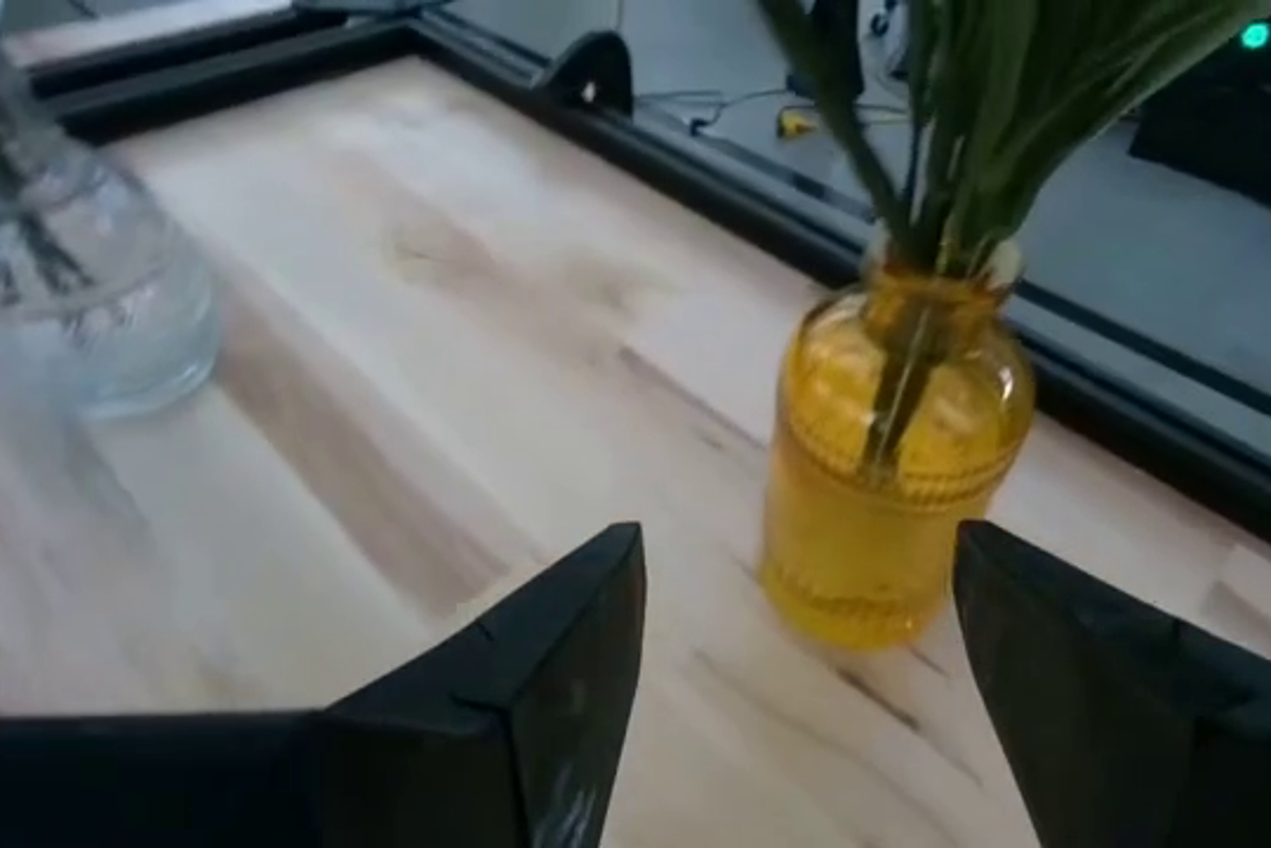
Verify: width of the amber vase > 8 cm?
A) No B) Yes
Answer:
A
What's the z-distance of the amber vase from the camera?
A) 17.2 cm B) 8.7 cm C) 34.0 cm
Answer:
A
